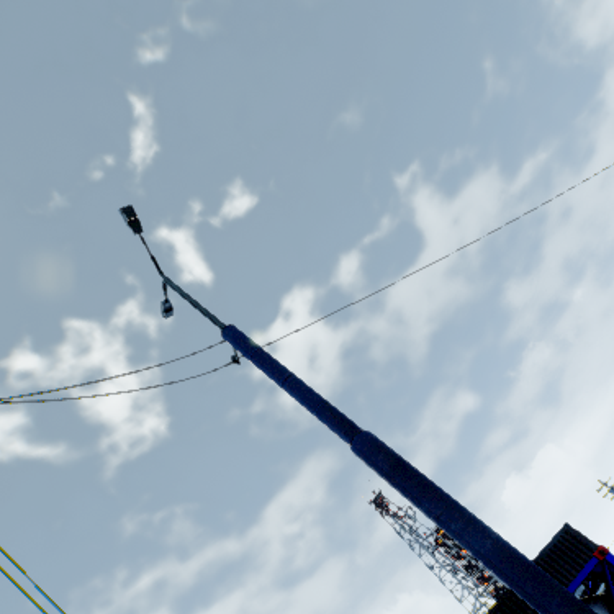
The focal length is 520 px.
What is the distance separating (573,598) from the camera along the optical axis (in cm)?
378

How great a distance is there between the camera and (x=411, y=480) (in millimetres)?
4849

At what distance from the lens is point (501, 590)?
2403 inches

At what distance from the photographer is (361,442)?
17.5 ft

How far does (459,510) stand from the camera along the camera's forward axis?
4525mm

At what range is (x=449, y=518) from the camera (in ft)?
14.8
